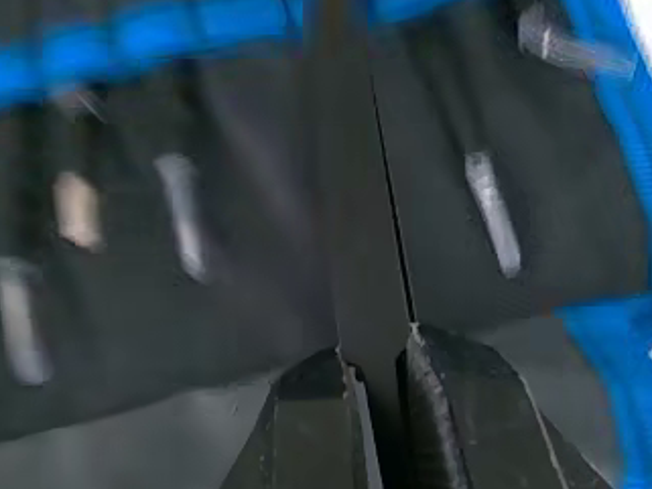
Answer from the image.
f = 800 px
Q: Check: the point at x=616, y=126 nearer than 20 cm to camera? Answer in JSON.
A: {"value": true}
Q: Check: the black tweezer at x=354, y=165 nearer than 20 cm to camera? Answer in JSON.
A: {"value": true}
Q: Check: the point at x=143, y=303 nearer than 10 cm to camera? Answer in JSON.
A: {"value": false}
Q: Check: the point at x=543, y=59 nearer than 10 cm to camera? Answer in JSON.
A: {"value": false}
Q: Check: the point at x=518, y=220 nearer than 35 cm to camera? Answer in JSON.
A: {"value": true}
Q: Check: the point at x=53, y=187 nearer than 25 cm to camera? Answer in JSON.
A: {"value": true}
